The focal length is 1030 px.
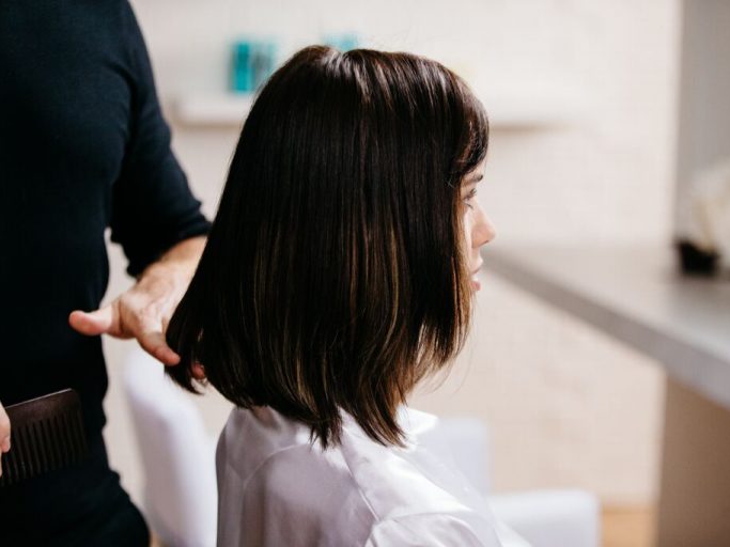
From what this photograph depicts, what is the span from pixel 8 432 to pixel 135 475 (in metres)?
2.43

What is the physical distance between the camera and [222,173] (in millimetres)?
3060

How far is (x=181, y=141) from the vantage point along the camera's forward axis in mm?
3065

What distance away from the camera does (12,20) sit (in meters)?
1.09

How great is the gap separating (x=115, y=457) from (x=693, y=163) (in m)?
1.94

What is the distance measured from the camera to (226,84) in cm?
305

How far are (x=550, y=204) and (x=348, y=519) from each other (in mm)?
2520

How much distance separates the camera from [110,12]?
3.87ft

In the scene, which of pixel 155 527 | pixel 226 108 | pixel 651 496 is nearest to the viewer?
pixel 155 527

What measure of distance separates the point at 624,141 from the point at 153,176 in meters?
2.33

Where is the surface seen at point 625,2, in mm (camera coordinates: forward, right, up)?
(3215, 810, 841)

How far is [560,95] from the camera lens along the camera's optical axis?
3.18 metres

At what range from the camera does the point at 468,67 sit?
3125mm

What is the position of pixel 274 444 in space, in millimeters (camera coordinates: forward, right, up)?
(946, -83, -157)

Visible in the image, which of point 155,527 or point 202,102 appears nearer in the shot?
point 155,527

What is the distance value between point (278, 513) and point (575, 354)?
2560 mm

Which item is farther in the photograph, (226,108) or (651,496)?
(651,496)

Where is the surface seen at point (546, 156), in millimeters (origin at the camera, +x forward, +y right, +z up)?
(3252, 571, 368)

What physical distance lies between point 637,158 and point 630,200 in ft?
0.44

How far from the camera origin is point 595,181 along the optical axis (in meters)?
3.29

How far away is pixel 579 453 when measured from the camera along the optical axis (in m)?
3.42

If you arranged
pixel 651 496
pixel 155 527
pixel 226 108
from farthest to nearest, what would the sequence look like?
pixel 651 496, pixel 226 108, pixel 155 527
